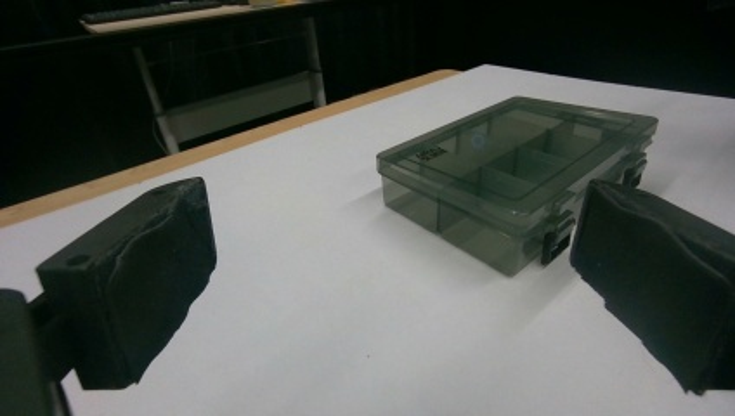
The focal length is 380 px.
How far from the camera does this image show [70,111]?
52.14 inches

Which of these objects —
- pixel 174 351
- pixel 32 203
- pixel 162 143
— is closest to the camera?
pixel 174 351

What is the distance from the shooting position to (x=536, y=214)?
218 mm

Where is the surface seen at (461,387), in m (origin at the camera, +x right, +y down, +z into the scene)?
(0.046, 0.087, 0.182)

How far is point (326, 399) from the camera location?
18.2 cm

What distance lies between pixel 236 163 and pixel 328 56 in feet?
6.452

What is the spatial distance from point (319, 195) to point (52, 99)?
144.3cm

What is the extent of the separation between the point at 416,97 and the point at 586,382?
464 millimetres

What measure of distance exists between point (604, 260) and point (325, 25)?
7.484 ft

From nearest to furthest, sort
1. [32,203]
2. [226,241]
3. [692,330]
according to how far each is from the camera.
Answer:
[692,330]
[226,241]
[32,203]

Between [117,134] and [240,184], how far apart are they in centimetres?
142.6

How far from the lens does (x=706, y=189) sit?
311 millimetres

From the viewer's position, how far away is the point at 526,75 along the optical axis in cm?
63.7

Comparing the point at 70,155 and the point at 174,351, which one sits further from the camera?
the point at 70,155

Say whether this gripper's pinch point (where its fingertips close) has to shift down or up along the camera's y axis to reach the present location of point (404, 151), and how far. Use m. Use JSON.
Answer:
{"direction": "up", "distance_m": 0.049}

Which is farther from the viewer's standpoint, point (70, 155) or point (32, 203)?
point (70, 155)

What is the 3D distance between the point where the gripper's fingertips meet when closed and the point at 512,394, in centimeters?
12.4

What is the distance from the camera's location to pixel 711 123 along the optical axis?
42.2cm

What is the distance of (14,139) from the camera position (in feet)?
4.179

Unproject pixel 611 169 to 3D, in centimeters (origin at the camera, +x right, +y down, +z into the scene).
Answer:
(17.8, -2.9, 27.4)

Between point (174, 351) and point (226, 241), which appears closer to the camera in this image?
point (174, 351)

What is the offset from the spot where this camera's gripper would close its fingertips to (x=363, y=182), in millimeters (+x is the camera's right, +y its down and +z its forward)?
(-14, -26, 249)

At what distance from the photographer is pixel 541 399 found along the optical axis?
0.174 m

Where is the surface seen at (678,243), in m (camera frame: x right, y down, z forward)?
(0.055, 0.006, 0.066)

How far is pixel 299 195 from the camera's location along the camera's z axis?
35.0cm

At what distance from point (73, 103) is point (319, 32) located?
1.251m

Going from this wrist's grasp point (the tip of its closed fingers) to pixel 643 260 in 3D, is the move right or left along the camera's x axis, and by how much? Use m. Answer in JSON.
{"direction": "right", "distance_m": 0.044}
